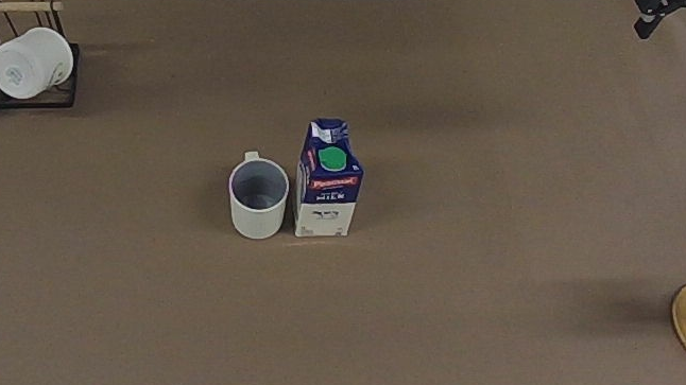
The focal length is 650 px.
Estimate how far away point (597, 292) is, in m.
0.912
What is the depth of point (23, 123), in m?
1.067
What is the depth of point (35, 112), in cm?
107.7
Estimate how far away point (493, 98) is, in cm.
110.6
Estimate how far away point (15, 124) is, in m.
1.062
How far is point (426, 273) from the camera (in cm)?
92.4
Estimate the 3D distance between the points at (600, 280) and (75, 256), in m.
0.745
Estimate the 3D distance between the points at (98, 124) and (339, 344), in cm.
51.0
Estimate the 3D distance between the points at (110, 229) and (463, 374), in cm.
52.3
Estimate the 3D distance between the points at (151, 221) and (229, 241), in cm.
12.2
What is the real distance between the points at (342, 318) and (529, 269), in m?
0.281
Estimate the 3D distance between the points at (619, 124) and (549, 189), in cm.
19.6
